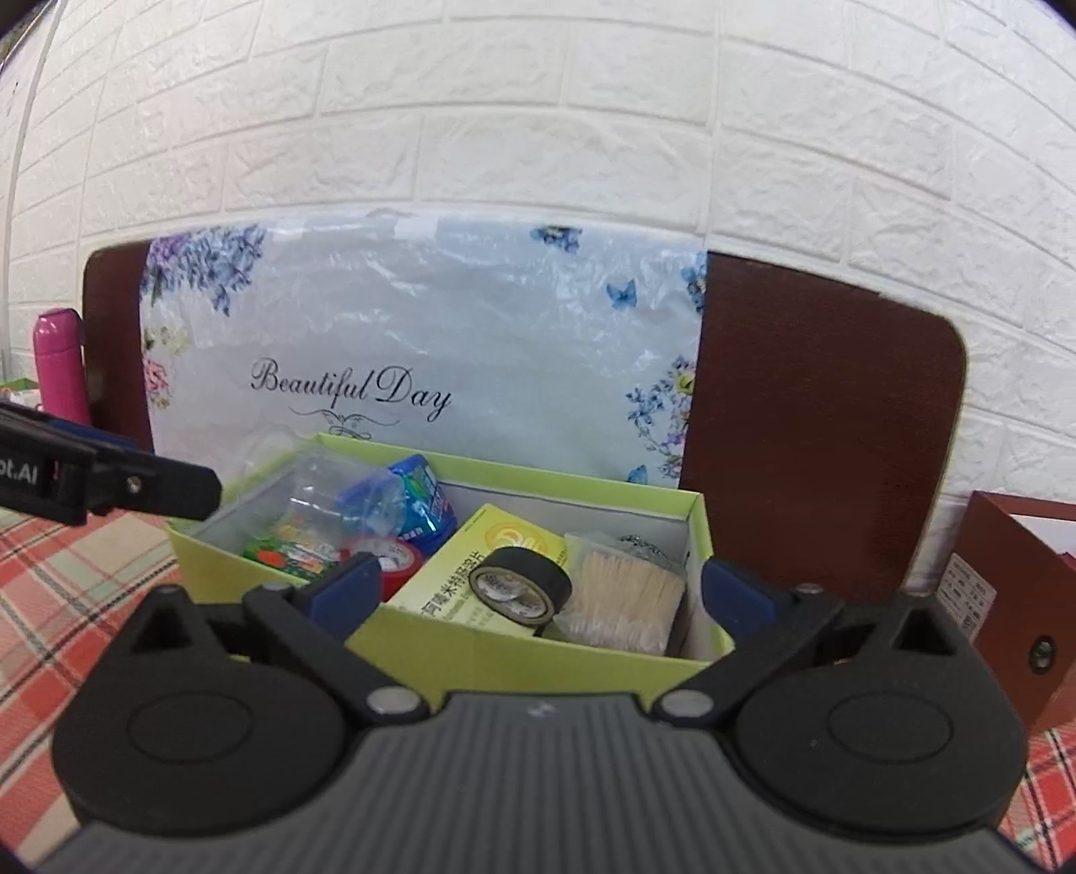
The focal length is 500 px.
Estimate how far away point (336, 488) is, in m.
0.355
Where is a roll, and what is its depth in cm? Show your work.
Location: (521, 583)
Opposite edges: (502, 615), (537, 552)
Size in pixels = √((537 − 502)² + (615 − 552)²) = 72 px
Physical size ≈ 3.5 cm
Depth = focal length × physical size / size in pixels = 500 × 3.5 / 72 = 24.3 cm
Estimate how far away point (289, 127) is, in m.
0.310
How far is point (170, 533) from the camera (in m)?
0.201
